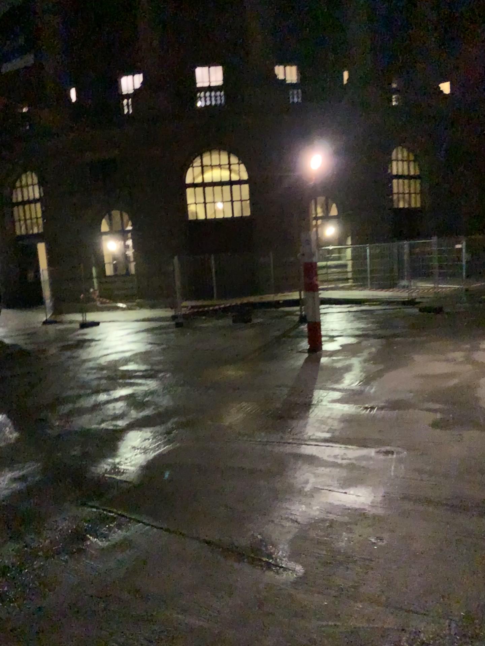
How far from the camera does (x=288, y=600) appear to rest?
2293 mm

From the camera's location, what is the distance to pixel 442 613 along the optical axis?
215 centimetres

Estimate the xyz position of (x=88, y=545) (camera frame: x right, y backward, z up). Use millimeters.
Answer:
(-808, -2846, -1212)

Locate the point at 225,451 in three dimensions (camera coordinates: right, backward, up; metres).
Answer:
(-0.13, -4.22, -1.06)

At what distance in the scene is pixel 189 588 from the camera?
7.94ft

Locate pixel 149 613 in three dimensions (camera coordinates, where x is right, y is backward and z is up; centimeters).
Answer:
(-39, -226, -125)

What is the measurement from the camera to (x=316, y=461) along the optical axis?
12.8 ft

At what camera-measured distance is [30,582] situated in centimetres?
252

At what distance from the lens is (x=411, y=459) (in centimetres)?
382

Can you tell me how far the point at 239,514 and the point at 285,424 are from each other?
1819mm

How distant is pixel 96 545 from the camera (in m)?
2.84

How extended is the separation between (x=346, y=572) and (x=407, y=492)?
39.3 inches

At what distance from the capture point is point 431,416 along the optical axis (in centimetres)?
474

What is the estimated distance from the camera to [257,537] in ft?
9.28
